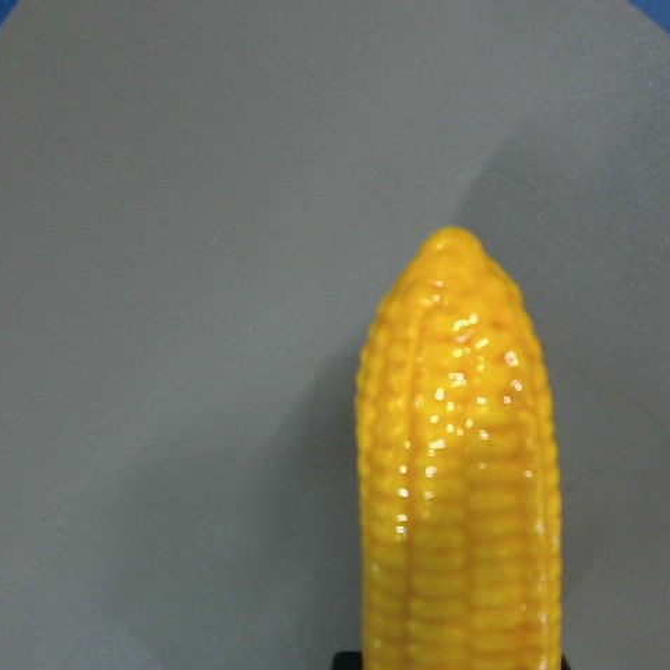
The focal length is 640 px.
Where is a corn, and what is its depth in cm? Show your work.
Pixel: (458, 475)
Edges: (358, 453), (555, 447)
Size in pixels = √((555 − 358)² + (453 − 447)²) = 197 px
Actual size ≈ 4.0 cm
Distance from the camera = focal length × actual size ÷ size in pixels = 640 × 4.0 ÷ 197 = 13.0 cm
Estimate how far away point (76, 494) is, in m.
0.21
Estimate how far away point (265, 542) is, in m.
0.21
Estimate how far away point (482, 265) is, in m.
0.14
